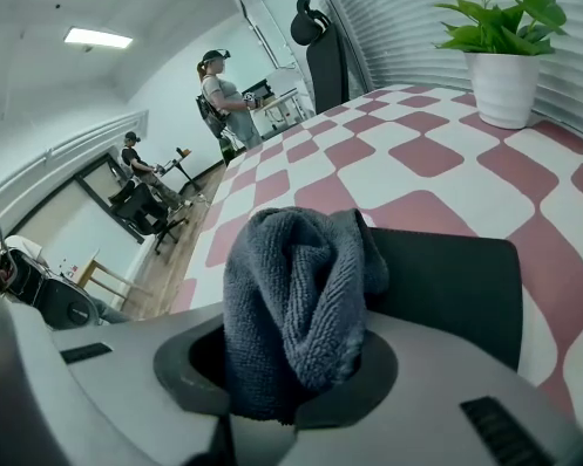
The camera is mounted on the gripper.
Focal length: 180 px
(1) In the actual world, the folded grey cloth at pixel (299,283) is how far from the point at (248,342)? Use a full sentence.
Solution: In the real scene, the folded grey cloth at pixel (299,283) and the point at (248,342) are separated by 1.3 in, point to point.
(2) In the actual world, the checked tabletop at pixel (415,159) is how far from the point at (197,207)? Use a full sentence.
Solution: In the real scene, the checked tabletop at pixel (415,159) and the point at (197,207) are separated by 117.7 in, point to point.
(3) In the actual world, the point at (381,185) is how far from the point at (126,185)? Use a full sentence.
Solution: In the real scene, the point at (381,185) and the point at (126,185) are separated by 87.1 in, point to point.
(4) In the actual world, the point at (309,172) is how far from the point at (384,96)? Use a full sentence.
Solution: In the real scene, the point at (309,172) and the point at (384,96) are separated by 14.4 in, point to point.
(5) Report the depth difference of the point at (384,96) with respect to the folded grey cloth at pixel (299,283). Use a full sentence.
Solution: The point at (384,96) is more remote from the camera than the folded grey cloth at pixel (299,283) by 11.5 in.
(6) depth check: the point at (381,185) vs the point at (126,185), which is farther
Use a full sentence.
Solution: Of the point at (381,185) and the point at (126,185), the more distant from the viewpoint is the point at (126,185).
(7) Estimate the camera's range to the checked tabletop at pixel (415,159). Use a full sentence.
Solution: In camera coordinates, the checked tabletop at pixel (415,159) has a depth of 6.9 in.
